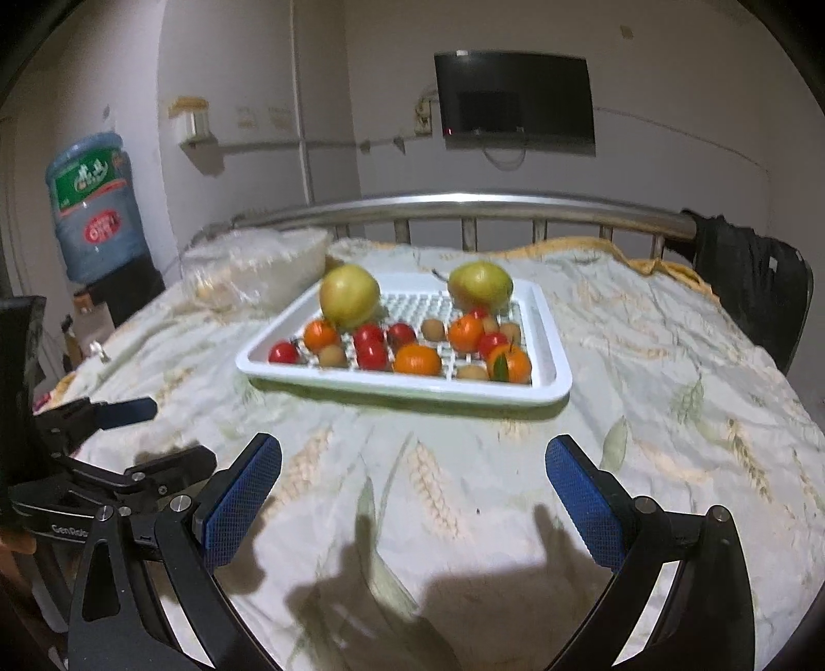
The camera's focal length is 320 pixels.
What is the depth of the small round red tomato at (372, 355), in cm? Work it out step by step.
True size ≈ 2.9 cm
Edges: (356, 355), (388, 355)
Apparent size = 388 − 356 = 32 px
Depth = focal length × true size ÷ apparent size = 320 × 2.9 ÷ 32 = 29.0 cm
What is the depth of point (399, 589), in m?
0.14
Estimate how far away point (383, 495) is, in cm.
19.3
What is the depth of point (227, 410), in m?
0.27
